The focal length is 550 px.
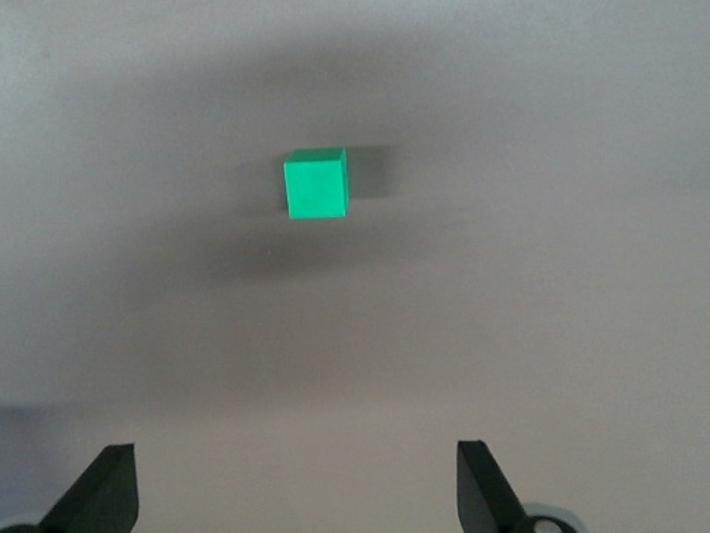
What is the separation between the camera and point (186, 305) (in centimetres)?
41.0

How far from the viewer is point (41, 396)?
45.9 centimetres

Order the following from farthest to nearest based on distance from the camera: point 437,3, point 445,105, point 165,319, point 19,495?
point 19,495 > point 165,319 > point 445,105 > point 437,3

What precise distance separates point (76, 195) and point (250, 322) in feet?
0.505

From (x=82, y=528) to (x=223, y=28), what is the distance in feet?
0.949

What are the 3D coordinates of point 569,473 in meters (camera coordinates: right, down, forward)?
(0.176, 0.169, 0.455)

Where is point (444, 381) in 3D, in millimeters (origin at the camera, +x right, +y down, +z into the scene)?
(68, 88, 424)

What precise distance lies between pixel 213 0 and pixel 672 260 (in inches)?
13.30

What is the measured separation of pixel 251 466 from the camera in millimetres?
477

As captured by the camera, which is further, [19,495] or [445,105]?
[19,495]

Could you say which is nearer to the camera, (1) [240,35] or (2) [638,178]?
(1) [240,35]

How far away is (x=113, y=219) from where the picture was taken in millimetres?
383

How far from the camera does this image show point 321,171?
32.6 centimetres

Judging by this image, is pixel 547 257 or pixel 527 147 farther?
pixel 547 257

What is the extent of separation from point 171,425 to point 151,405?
2.5 cm

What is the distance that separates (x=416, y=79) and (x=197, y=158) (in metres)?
0.151

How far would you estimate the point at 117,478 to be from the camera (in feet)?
0.444

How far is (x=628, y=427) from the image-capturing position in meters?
0.431

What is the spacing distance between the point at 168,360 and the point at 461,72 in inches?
12.05

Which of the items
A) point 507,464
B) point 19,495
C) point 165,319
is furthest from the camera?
point 19,495

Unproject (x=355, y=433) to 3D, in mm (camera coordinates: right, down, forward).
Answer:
(0, 137, 453)

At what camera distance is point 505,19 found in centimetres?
31.2

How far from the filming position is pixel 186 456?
0.477m
